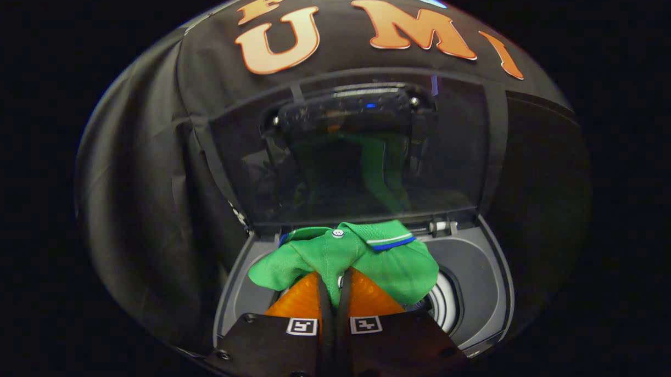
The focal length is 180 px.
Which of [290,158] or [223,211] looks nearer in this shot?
[290,158]

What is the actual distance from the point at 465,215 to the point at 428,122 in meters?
0.166

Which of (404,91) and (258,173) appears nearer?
(404,91)

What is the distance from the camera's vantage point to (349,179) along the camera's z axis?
0.219 m

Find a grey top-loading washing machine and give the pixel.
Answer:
(480, 268)

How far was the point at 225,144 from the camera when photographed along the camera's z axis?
8.36 inches

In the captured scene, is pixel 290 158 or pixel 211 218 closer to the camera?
pixel 290 158

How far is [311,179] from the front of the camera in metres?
0.225

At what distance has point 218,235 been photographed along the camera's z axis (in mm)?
666

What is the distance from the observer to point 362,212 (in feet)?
0.793

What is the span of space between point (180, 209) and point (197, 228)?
4.99 inches

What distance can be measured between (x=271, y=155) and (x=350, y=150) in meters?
0.097

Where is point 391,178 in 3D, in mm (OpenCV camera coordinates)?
(68, -14, 212)

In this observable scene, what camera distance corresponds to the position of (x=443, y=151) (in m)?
0.183

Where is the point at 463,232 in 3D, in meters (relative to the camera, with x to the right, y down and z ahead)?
(0.183, 0.070, 0.203)

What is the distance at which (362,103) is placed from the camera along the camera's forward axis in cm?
16.6

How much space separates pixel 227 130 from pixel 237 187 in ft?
0.335

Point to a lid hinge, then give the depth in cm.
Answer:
(442, 226), 22.0 cm

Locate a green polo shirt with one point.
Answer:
(362, 257)

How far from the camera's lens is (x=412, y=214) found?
23.2 cm
